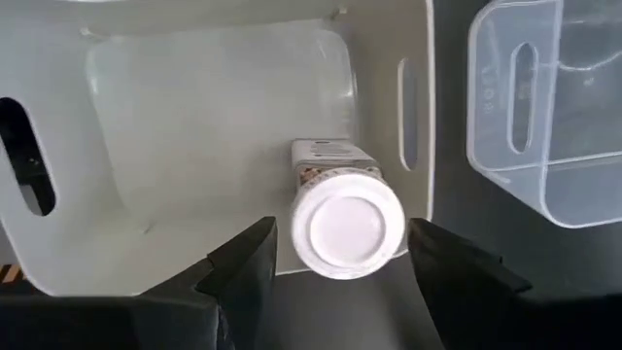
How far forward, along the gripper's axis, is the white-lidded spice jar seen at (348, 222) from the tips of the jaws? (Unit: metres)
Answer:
0.006
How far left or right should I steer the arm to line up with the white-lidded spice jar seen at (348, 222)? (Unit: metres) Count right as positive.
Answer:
0.003
